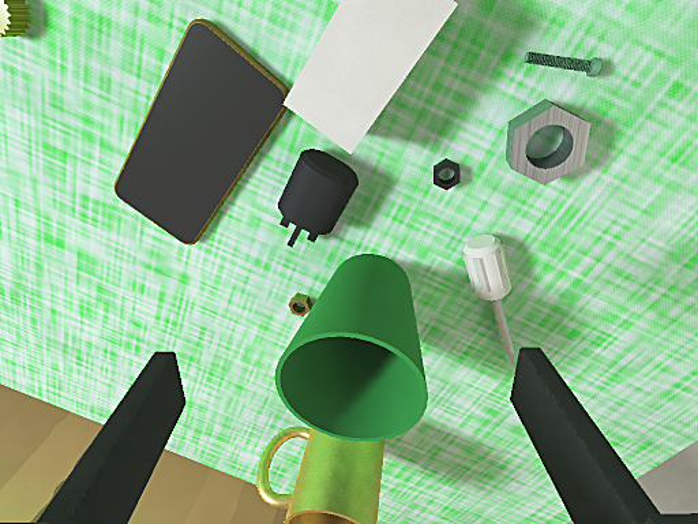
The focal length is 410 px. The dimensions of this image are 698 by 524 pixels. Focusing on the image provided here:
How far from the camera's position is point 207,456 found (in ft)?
1.578

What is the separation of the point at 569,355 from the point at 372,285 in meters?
0.180

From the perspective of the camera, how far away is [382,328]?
8.66 inches

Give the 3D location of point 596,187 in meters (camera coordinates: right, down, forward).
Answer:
(0.153, -0.046, 0.254)

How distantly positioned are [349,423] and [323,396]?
24 millimetres

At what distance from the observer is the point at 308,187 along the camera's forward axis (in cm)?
25.1

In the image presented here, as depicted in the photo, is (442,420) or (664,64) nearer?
(664,64)

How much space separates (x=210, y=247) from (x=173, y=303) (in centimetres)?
7.6

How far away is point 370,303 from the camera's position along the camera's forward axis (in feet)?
0.783

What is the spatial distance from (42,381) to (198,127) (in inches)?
14.89

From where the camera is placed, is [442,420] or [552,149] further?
[442,420]

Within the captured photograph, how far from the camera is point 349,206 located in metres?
0.288

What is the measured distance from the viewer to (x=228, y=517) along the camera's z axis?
570 millimetres

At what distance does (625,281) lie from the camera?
284 millimetres

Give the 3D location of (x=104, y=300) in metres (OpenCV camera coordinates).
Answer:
(-0.224, 0.036, 0.376)

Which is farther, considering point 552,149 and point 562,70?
point 552,149

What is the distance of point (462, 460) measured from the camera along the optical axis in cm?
41.0

